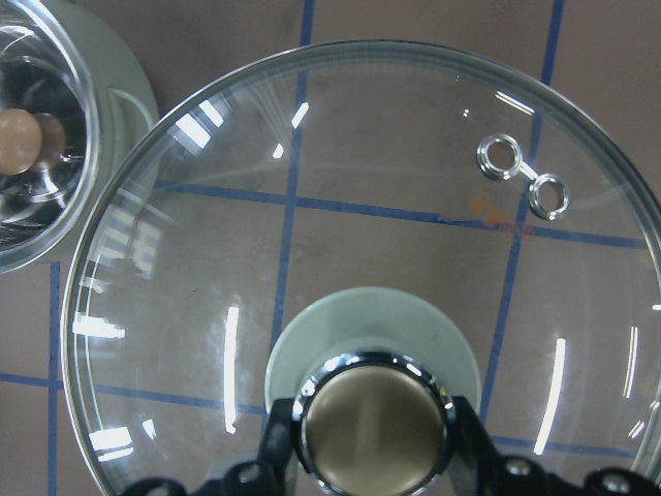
What's the distance from my viewpoint to the spot at pixel x=161, y=400 (cm)? Round it. Say it as you would aloud. Twenty-two centimetres.
From this vantage point, how far off is the spot at pixel x=449, y=343 (cm)? Round it. Say it as you would aloud. Sixteen centimetres.
Along the viewing direction, how far away is the spot at pixel x=45, y=19 (cm)? Round it. Say it as you would aloud. Thirty-four centimetres.
Say how far the spot at pixel x=45, y=19 is from the spot at pixel x=350, y=388. (in cm) Round it. Say it as you would aloud. Thirty-six centimetres.
need distance the spot at pixel x=449, y=343 to the spot at pixel x=642, y=211
(in cm) Round it. Say it as you would aloud. Ten centimetres.
